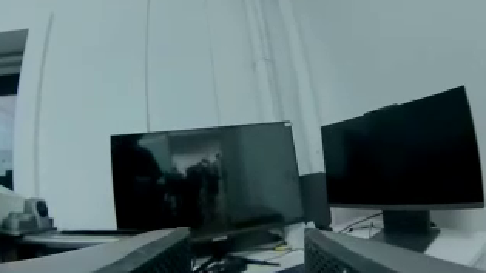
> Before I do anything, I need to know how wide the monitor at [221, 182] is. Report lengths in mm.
My estimate is 353 mm.
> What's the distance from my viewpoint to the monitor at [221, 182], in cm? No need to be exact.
Depth: 74 cm.
